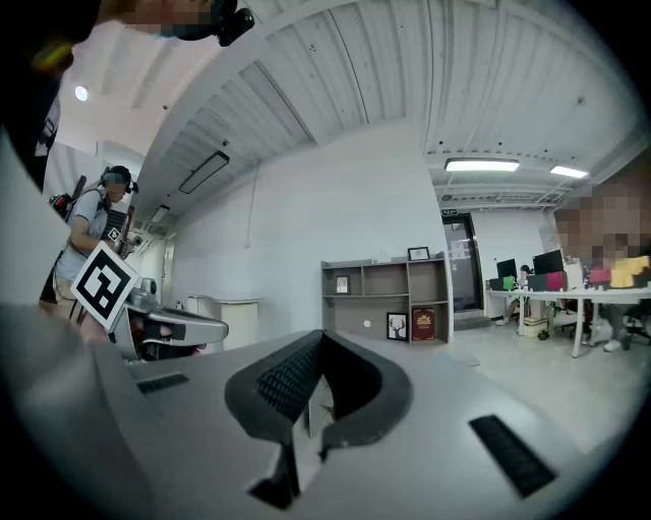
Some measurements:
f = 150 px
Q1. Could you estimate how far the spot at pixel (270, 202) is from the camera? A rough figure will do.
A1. 1.72 m.

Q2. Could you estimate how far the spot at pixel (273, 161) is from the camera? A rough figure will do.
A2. 1.86 m.

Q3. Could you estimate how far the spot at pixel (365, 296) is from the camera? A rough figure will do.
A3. 1.02 m.

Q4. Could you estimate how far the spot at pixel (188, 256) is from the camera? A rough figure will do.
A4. 2.46 m.

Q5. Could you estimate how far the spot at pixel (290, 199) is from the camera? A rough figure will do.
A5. 1.60 m.

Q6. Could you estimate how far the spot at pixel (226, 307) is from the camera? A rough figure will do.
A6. 0.93 m.

